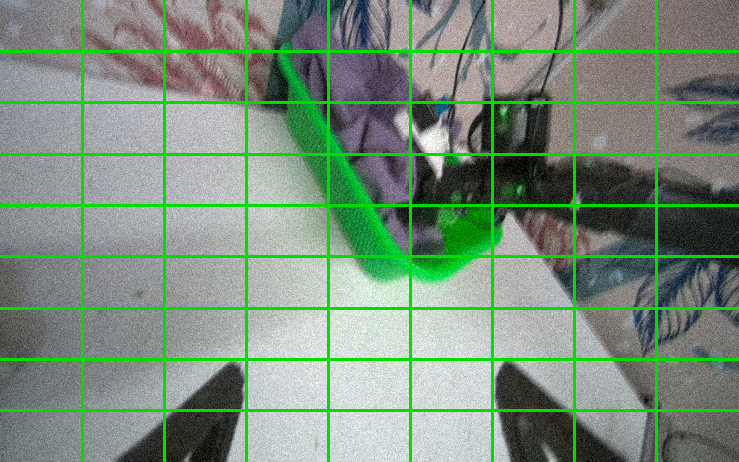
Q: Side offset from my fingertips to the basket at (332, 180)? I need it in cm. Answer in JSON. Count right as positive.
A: {"right_cm": -4.8}
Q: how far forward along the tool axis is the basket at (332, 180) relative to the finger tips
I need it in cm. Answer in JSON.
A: {"value_cm": 27.3}
